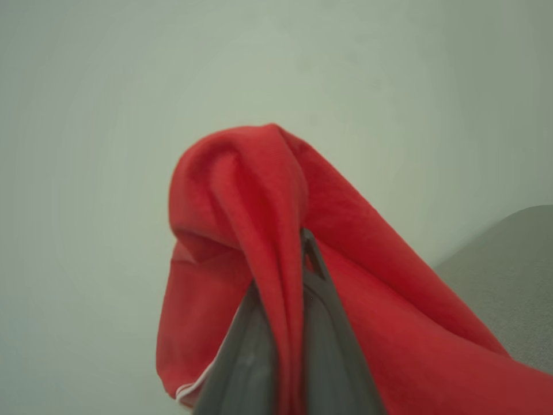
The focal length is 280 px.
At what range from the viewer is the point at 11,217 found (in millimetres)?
362

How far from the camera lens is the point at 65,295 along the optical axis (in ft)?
1.267

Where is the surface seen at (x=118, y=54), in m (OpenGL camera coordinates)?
(-0.202, 0.196, -0.389)

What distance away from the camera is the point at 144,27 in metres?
0.396

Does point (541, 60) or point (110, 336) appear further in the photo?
point (541, 60)

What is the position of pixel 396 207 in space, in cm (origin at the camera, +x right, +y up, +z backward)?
(24.9, 0.0, -56.4)

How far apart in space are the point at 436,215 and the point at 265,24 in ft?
1.649

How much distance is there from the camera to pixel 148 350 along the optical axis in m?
0.426

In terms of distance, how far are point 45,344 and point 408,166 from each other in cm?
66.9

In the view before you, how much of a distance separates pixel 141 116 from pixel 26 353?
35.2 cm

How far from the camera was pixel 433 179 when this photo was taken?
584 millimetres

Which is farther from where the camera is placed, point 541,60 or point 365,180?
point 541,60

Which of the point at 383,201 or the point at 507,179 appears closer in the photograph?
the point at 383,201

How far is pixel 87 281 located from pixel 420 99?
0.658 metres

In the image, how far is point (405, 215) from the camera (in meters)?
0.572

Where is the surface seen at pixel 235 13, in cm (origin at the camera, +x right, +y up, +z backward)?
(-5.9, 28.2, -43.3)

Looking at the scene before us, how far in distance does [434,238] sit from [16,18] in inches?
30.37

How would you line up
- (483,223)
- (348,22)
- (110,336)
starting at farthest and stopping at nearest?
(483,223) → (348,22) → (110,336)

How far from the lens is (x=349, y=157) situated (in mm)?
516

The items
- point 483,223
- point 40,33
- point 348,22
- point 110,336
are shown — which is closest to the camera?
point 40,33

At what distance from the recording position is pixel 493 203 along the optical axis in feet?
2.183

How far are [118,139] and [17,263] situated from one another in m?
0.201

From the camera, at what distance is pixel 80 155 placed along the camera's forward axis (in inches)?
15.10
